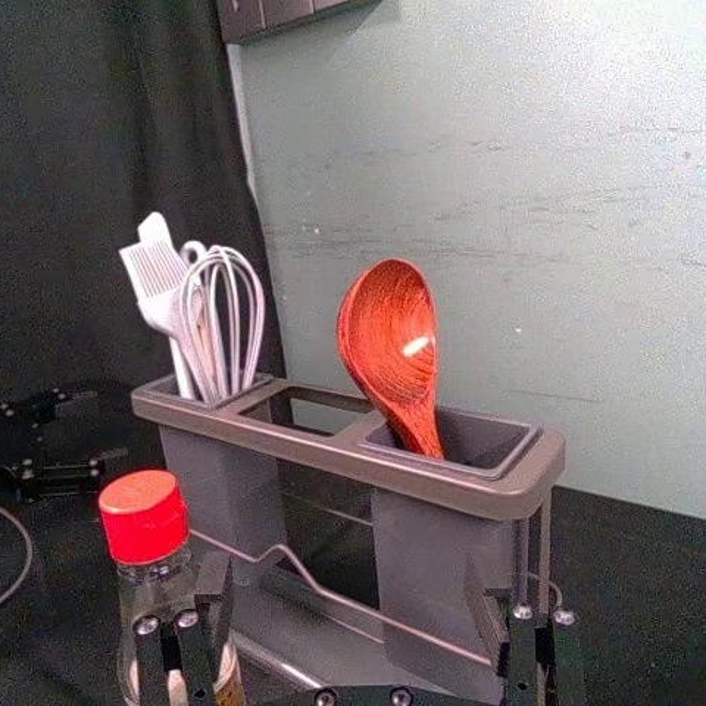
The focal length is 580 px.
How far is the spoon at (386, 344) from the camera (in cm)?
26.1
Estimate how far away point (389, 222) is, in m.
0.845
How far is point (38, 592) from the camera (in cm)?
43.2
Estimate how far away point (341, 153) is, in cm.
85.4
